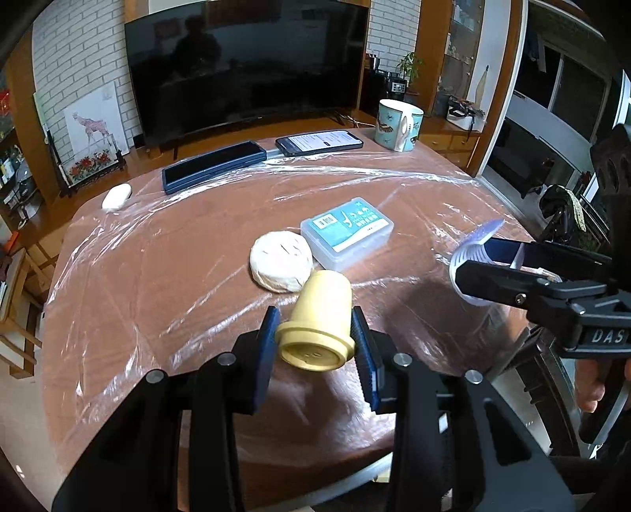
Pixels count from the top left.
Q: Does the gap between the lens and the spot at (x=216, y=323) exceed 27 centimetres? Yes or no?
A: No
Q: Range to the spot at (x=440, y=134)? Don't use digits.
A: One hundred fifty centimetres
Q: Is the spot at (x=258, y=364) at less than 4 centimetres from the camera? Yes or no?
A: No
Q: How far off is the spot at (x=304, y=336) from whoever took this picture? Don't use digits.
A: Nine centimetres
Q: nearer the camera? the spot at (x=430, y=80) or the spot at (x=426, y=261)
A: The spot at (x=426, y=261)
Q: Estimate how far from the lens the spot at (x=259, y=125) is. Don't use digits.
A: One hundred eighteen centimetres
